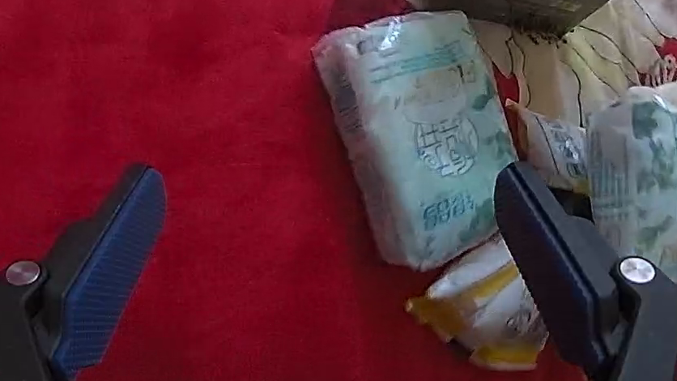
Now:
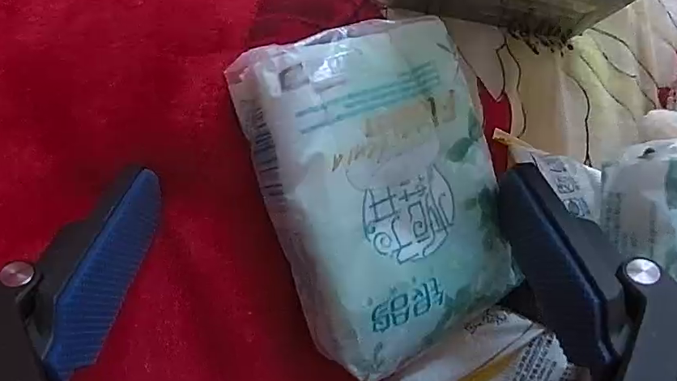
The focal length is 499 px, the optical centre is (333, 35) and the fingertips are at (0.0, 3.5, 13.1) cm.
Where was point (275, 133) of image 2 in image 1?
[354, 83]
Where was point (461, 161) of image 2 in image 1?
[482, 110]
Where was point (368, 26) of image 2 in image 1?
[413, 16]
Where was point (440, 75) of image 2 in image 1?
[464, 50]
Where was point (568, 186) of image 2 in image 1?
[563, 137]
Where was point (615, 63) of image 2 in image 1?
[601, 53]
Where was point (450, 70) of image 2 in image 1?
[471, 47]
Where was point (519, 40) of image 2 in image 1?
[523, 34]
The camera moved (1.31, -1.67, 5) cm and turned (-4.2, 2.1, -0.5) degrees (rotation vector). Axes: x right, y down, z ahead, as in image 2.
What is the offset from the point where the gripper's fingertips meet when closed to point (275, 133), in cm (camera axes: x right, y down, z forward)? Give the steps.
Same point in image 1: (354, 83)
Lens distortion: small
With the camera's turn undone = (354, 83) rotated by (4.2, -2.1, 0.5) degrees = (335, 46)
Shift in y = 46 - 133 = -87 px
Pixels from centre = 46 - 35 = 11 px
Depth = (focal length * move down - pixels from centre * move ahead) / shift = (499 * (-1.67) - 11 * 5) / (-87) = (-833.33 - 55) / (-87) = -888.33 / (-87) = 10.2 cm
Right of the camera = (x - centre x) * depth / focal length = (275 - 333) * 10.2 / 499 = -1.2 cm
Down from the camera = (y - centre y) * depth / focal length = (133 - 35) * 10.2 / 499 = 2.0 cm
Offset = (right, down, depth) - fingertips = (-1.2, 2.0, 10.2) - (0.0, 3.5, 13.1) = (-1.2, -1.5, -2.9) cm
Between the fingers? no
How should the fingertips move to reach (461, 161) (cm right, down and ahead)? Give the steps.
Same point in image 1: (482, 110)
Lens distortion: small
With the camera's turn undone = (482, 110) rotated by (4.2, -2.1, 0.5) degrees = (461, 74)
Shift in y = 74 - 161 = -87 px
Pixels from centre = 74 - 35 = 39 px
Depth = (focal length * move down - pixels from centre * move ahead) / shift = (499 * (-1.67) - 39 * 5) / (-87) = (-833.33 - 195) / (-87) = -1028.33 / (-87) = 11.8 cm
Right of the camera ~ 3.2 cm
Down from the camera ~ 3.1 cm
Offset = (right, down, depth) - fingertips = (3.2, 3.1, 11.8) - (0.0, 3.5, 13.1) = (3.2, -0.4, -1.3) cm
Between the fingers? maybe
